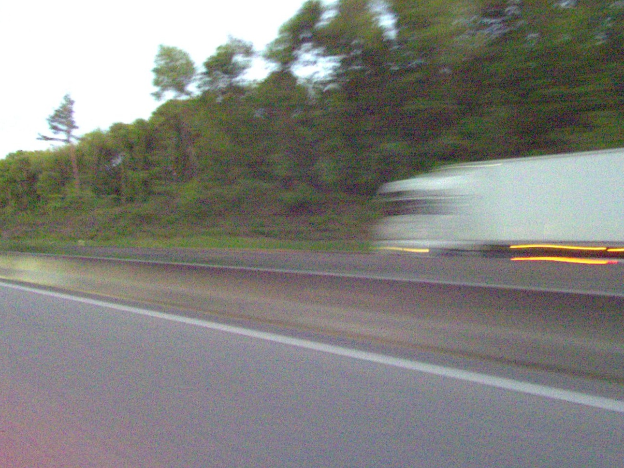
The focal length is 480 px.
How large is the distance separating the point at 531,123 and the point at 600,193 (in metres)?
23.7

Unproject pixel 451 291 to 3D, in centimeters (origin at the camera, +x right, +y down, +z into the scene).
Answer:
(167, 67, 588)

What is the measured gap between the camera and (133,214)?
5986 centimetres

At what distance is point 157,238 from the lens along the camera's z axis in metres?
50.6

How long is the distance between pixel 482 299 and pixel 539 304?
0.61 meters

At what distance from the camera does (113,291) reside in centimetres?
1066

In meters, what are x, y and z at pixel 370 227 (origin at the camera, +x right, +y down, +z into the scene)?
(4.23, -0.48, 35.36)

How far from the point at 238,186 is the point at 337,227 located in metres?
15.3

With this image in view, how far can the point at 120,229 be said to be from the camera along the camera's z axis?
59255 millimetres

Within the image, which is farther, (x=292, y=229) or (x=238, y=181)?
(x=238, y=181)

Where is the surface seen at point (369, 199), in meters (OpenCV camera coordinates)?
(4.69, -2.74, 39.74)

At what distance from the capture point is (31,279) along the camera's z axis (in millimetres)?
13513

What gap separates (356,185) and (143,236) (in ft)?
86.1

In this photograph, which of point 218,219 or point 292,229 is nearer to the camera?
point 292,229

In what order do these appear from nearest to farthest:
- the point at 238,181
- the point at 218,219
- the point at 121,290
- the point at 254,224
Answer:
the point at 121,290, the point at 254,224, the point at 218,219, the point at 238,181

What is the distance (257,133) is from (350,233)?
2358cm

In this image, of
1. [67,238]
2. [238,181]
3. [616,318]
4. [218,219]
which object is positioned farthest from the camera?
[67,238]

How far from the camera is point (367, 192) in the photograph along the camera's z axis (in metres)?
40.6

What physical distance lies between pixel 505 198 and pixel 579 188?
220 cm

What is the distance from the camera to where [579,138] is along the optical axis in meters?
29.2

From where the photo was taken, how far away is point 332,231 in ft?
124

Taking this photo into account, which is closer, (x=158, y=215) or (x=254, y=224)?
(x=254, y=224)

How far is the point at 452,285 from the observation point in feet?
19.3
